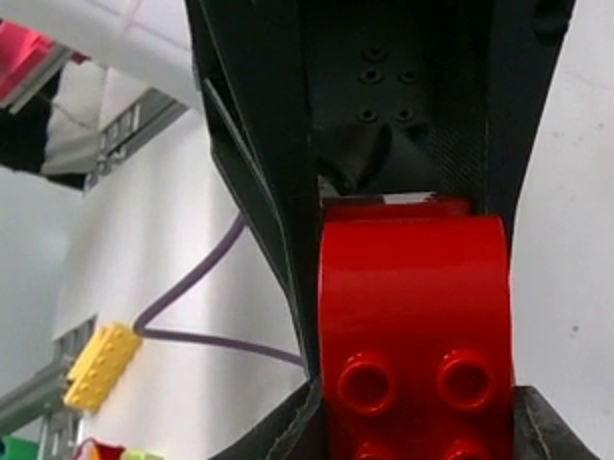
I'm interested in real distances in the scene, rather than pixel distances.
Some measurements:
- line length the point at column 81, row 331 to the point at column 83, row 103: 384 mm
- estimated depth of the point at column 609, row 5: 531 mm
- farther from viewpoint the point at column 289, row 239 vs the point at column 153, row 223: the point at column 153, row 223
- the point at column 81, row 331 depth estimate: 921 mm
- camera proximity the point at column 95, row 421 vs the point at column 83, row 103: the point at column 95, row 421
- viewer distance to the point at column 129, row 147: 1043 mm
